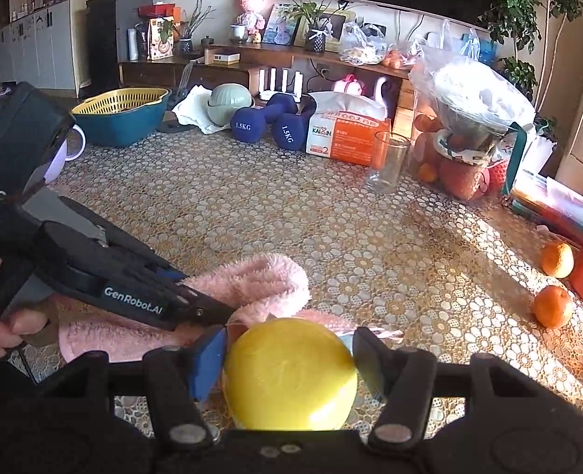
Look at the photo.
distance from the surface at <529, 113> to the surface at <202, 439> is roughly 0.60 m
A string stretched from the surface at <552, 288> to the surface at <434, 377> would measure 0.34 m.
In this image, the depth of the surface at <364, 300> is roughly 0.33 m.
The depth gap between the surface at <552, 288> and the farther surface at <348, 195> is 0.18 m.
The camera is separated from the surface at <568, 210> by 0.44 m.
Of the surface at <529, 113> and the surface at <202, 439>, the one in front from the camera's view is the surface at <202, 439>.
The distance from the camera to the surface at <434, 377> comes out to 0.08 m.
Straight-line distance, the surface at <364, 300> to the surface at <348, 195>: 0.20 m.
